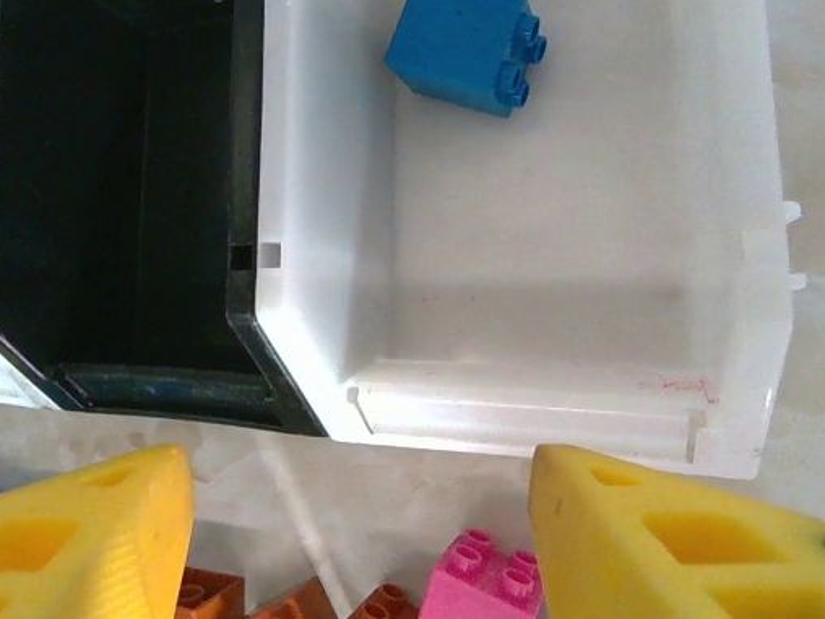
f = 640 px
Of the blue brick located at [463, 46] and the black bin located at [114, 150], the object with the smaller distance to the gripper's fingertips is the blue brick.
To get to the spot where the pink brick located at [497, 577] is, the black bin located at [114, 150] should go, by the camera's axes, 14.7 centimetres to the right, 14.1 centimetres down and 7.9 centimetres back.
